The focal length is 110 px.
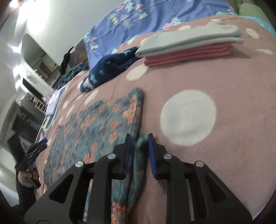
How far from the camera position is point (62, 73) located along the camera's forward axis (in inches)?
51.53

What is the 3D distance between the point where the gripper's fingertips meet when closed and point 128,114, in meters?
0.052

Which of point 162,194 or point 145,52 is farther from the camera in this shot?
point 145,52

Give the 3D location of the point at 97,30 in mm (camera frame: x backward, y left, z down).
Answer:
(-816, 425, -828)

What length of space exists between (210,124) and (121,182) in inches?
4.61

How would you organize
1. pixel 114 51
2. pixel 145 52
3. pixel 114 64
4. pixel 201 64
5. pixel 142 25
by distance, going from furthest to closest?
pixel 114 51 → pixel 142 25 → pixel 114 64 → pixel 145 52 → pixel 201 64

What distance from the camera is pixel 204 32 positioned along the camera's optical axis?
134 mm

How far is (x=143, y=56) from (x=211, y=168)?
0.221 metres

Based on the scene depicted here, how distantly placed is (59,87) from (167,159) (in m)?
1.345

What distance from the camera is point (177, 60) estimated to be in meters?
0.181

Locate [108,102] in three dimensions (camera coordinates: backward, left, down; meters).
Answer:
(-0.238, 0.068, -0.016)

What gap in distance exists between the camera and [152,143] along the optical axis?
0.330 feet

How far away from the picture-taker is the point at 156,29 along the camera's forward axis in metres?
0.661

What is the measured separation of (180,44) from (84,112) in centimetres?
30.5

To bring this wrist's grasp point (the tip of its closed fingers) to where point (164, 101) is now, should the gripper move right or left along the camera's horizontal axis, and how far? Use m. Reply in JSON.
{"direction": "right", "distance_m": 0.036}

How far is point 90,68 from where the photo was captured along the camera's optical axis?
0.923 meters

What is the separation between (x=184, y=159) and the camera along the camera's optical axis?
0.295 ft

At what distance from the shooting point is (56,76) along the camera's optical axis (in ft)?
9.451

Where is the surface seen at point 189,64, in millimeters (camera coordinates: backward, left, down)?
(-162, -92, -80)

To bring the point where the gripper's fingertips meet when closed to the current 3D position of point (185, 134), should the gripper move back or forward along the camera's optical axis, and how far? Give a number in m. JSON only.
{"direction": "back", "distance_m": 0.025}

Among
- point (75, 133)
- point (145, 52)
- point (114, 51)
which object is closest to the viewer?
point (145, 52)

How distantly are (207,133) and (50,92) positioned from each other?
360.7 centimetres

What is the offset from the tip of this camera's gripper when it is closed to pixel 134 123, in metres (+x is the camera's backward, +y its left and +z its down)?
(-0.017, 0.006, -0.016)

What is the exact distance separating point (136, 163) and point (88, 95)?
0.362m

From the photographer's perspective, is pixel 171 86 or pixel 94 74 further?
pixel 94 74

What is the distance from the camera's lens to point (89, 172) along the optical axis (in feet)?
0.212

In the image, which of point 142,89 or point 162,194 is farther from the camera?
point 142,89
